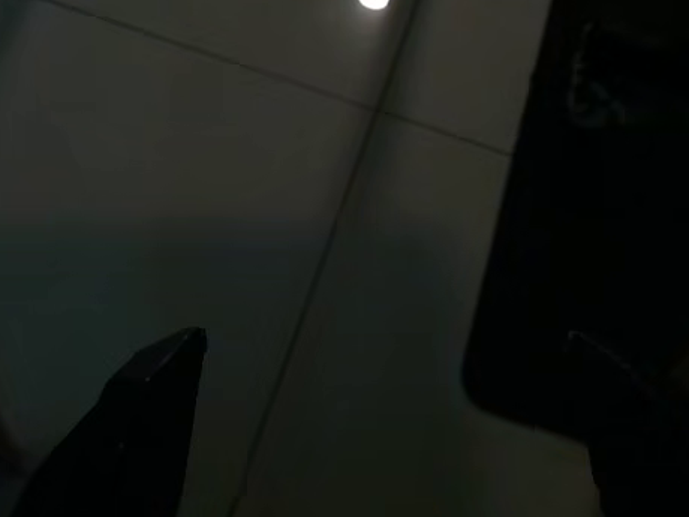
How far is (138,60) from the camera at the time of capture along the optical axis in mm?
868

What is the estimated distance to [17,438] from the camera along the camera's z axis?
0.66 metres

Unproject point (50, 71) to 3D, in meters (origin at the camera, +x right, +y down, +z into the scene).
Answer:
(-0.417, -0.265, 0.850)

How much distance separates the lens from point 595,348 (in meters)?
0.10

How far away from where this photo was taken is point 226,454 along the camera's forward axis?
680 millimetres

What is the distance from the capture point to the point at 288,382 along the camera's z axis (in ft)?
2.36

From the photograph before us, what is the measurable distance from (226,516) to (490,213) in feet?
1.70

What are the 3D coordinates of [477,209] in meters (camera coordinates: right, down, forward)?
(0.185, -0.068, 0.837)

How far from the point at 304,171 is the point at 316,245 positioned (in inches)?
4.37

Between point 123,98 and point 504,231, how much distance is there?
1.846 ft

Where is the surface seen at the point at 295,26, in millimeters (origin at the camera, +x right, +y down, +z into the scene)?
(-74, -352, 918)

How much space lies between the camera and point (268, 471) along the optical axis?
67.7 cm

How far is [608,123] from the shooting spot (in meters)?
0.87

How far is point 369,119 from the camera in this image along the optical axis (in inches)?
34.43

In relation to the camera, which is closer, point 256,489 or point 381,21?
point 256,489

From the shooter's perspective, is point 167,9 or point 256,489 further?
point 167,9

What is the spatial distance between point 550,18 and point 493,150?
0.27 meters

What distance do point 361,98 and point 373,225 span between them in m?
0.20

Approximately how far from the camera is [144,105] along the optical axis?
0.84m

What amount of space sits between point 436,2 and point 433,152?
0.899 feet
